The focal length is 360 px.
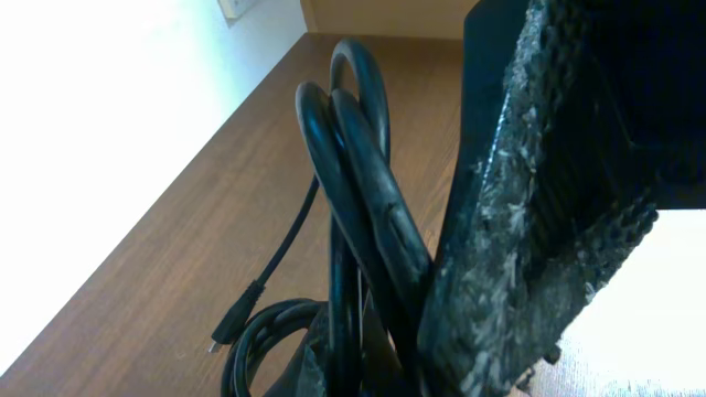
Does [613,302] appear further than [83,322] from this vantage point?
No

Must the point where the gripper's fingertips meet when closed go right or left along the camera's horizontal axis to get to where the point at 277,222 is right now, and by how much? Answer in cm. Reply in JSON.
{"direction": "left", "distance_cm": 10.4}

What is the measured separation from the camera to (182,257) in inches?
18.93

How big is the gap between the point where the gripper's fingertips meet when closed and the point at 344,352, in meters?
0.026

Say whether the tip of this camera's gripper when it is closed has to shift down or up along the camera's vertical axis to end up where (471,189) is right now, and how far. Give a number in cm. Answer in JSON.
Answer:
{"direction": "up", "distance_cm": 3.5}

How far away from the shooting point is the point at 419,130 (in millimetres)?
569

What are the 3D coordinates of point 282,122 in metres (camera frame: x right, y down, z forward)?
(-0.126, -0.135, 0.636)

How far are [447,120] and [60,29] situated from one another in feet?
1.695

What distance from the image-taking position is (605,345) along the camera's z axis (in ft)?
1.111

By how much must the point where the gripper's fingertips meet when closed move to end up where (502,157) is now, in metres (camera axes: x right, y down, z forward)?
(0.023, -0.040, -0.042)

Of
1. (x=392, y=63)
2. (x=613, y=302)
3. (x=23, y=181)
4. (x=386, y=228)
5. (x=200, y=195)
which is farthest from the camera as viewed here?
(x=392, y=63)

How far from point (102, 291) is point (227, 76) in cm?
40.4

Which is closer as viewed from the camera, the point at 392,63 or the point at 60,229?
the point at 60,229

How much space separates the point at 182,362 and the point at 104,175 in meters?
0.271

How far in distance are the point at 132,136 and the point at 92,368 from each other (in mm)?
299

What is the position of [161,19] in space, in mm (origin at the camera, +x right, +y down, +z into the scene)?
(-276, -259, 510)

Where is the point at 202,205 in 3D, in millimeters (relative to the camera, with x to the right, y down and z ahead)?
(-227, 10, 536)

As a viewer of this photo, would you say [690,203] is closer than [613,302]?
Yes

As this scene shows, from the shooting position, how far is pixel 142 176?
1.740ft

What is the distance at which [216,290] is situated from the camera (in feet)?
1.446

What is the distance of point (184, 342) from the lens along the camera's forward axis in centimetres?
40.4

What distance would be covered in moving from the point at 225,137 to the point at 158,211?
173mm

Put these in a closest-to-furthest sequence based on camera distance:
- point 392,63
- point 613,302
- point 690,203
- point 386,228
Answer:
point 386,228
point 690,203
point 613,302
point 392,63

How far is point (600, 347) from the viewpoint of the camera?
33.8 centimetres

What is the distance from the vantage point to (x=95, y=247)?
0.484m

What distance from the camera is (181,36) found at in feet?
1.788

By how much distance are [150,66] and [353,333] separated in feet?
1.851
